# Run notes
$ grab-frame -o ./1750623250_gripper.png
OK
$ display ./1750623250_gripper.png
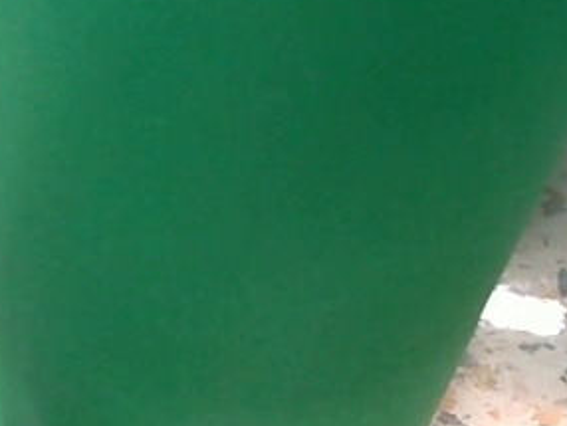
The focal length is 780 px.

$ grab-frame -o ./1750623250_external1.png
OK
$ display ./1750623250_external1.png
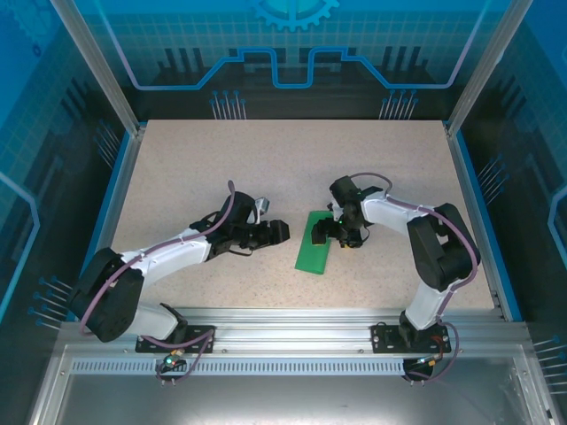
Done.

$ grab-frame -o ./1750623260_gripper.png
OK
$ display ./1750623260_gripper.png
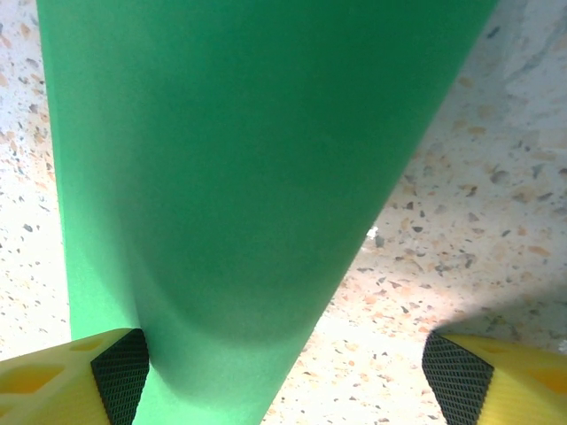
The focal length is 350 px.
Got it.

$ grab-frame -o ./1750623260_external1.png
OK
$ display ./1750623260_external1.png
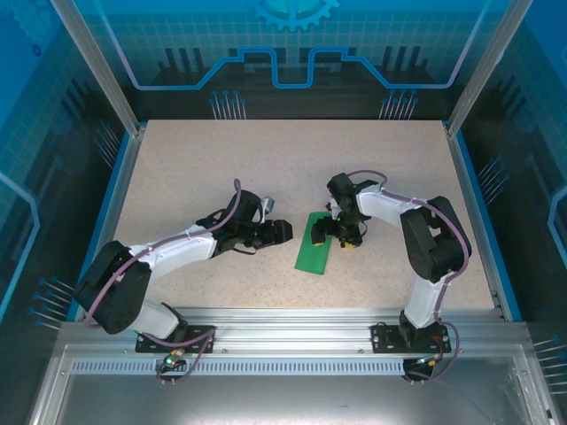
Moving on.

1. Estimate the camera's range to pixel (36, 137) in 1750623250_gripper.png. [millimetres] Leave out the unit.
85
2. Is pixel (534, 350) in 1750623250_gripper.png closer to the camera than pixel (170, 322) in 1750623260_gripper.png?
Yes.
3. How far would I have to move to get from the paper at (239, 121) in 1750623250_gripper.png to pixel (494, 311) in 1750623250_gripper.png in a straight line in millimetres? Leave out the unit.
36
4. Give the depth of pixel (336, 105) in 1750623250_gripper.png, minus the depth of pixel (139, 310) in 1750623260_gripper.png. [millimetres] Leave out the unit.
-41
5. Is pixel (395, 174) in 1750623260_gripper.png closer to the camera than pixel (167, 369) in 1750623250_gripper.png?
Yes.
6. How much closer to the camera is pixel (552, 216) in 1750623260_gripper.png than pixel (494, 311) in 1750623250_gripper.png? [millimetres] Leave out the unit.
21
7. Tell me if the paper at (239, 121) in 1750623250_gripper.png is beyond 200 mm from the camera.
No.
